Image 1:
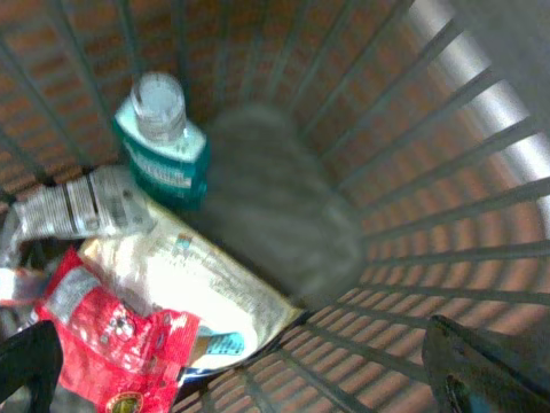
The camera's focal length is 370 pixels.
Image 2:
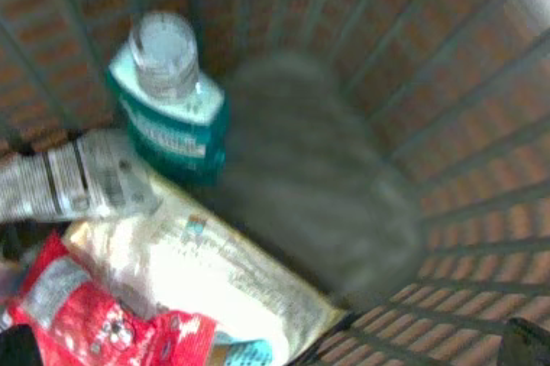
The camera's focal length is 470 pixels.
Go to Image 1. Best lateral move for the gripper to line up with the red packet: left.
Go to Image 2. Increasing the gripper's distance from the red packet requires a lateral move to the right.
